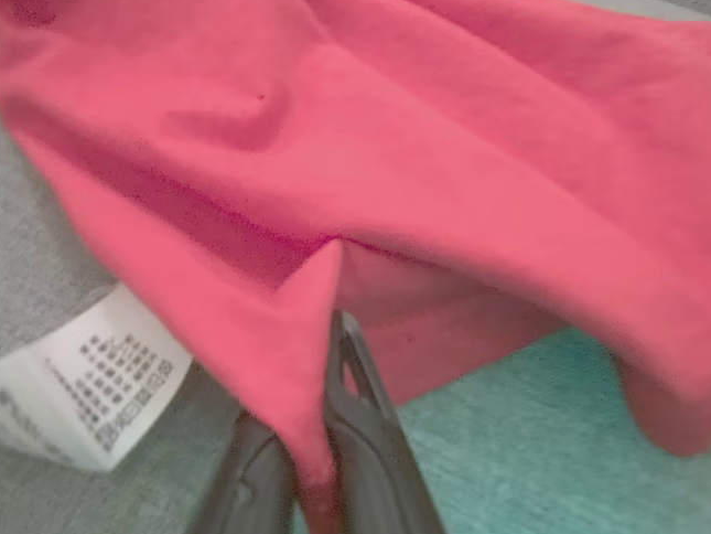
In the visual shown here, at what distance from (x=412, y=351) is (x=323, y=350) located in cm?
3.3

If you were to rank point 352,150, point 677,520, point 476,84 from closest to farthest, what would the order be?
1. point 677,520
2. point 352,150
3. point 476,84

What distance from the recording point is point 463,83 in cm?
16.7

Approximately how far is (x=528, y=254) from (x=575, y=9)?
11.7 cm

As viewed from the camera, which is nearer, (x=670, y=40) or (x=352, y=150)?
(x=352, y=150)

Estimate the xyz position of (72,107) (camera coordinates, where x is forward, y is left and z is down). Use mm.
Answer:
(131, 71, -40)

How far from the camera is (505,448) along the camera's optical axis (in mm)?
110

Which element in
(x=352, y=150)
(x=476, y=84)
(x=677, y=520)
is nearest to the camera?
(x=677, y=520)

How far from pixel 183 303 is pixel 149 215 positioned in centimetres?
3.4

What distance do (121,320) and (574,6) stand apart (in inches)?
6.90

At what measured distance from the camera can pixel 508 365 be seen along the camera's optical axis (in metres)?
0.121

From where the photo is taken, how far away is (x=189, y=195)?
12.7 cm

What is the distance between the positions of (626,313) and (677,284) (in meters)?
0.016

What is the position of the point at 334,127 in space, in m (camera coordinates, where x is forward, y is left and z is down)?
(0.139, 0.006, -0.036)

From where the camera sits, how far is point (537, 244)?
4.43 inches

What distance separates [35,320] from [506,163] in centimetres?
11.4

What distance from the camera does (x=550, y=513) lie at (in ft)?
0.340

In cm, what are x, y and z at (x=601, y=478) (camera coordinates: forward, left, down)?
(10.9, -4.8, 4.2)

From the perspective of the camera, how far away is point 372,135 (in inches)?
5.42

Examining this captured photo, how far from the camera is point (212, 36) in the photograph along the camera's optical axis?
0.479ft

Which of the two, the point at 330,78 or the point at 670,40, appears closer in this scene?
the point at 330,78

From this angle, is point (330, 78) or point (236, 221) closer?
point (236, 221)

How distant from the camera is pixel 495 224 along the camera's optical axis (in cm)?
11.7
